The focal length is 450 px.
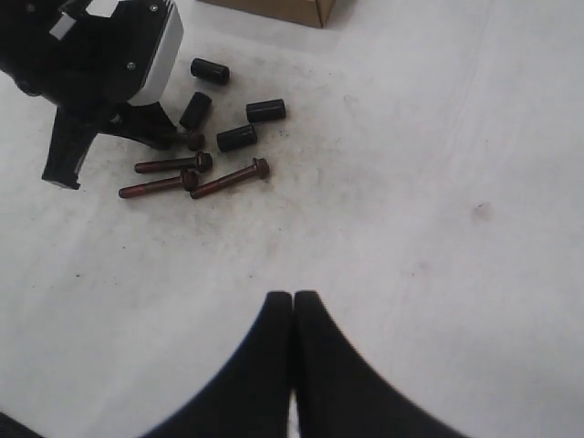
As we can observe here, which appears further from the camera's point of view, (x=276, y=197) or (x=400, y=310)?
(x=276, y=197)

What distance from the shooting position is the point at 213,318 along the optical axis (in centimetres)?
36.7

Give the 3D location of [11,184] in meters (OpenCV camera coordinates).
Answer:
(-0.280, -0.014, 0.447)

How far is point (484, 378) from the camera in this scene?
0.316 meters

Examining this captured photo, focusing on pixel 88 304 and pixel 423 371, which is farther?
pixel 88 304

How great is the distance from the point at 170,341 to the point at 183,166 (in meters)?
0.152

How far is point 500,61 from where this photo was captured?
389 mm

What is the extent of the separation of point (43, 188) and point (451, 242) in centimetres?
38.0

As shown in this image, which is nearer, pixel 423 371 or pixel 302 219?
pixel 423 371

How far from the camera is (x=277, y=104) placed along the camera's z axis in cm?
40.1

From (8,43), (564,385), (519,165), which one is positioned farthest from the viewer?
(519,165)

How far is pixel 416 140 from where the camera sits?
38.1 cm

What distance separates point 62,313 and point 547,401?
15.24 inches

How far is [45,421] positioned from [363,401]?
0.397 metres

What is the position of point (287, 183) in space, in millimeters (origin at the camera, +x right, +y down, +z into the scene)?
(-5, -13, 391)

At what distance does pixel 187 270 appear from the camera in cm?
38.4

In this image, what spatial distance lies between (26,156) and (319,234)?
1.019 ft

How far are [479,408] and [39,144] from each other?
0.458m

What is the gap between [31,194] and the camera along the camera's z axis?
0.439 meters

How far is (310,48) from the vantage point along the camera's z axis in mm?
430

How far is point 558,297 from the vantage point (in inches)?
12.73

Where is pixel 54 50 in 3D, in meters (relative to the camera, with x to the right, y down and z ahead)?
(-0.144, -0.089, 0.270)

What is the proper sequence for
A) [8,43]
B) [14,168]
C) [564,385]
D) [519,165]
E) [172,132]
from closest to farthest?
[8,43] → [564,385] → [519,165] → [172,132] → [14,168]
